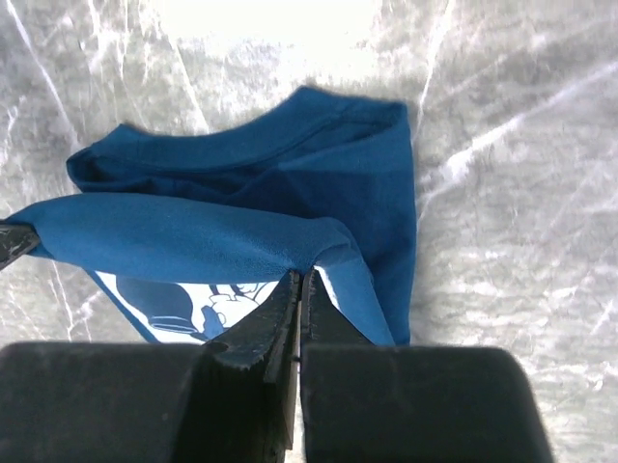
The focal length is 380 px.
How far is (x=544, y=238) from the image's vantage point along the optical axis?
21.3cm

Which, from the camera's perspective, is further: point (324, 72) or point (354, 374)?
point (324, 72)

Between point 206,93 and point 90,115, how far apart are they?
0.317 ft

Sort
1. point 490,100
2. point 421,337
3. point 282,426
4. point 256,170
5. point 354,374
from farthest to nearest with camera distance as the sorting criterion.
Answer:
point 421,337 > point 256,170 > point 490,100 > point 282,426 > point 354,374

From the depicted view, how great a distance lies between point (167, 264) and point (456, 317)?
7.44 inches

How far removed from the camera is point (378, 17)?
0.181 m

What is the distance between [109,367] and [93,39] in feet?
0.865

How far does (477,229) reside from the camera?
22.2 centimetres

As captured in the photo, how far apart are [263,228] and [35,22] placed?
0.211m

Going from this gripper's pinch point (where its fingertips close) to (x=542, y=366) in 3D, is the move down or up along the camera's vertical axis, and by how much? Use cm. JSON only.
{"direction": "down", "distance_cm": 7.6}

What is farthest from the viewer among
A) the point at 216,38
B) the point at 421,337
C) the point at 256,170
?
the point at 421,337

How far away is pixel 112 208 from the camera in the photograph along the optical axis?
21.6 centimetres

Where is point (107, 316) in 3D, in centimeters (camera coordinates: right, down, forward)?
(-21.6, 9.0, 38.8)

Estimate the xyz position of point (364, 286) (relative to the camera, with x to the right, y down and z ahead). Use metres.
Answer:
(0.026, 0.031, 0.207)

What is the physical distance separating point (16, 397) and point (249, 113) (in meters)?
0.212

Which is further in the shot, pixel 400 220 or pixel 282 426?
pixel 400 220

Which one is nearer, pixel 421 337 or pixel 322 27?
pixel 322 27

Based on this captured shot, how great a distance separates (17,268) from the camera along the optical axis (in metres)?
0.391

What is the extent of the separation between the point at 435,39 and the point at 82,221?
8.46 inches

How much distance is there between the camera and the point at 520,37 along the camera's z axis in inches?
6.63

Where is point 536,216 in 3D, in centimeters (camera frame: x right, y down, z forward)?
(12.1, -0.7, 20.8)

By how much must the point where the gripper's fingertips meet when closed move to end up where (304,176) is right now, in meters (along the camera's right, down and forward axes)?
(-0.002, -0.050, 0.076)

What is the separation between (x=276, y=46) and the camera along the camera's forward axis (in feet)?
0.661

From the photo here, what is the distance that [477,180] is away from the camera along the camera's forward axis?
0.207 metres

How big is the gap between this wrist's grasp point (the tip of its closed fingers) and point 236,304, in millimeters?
120

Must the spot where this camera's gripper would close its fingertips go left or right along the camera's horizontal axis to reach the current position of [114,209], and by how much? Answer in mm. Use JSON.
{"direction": "left", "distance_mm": 110}

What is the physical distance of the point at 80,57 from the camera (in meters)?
0.239
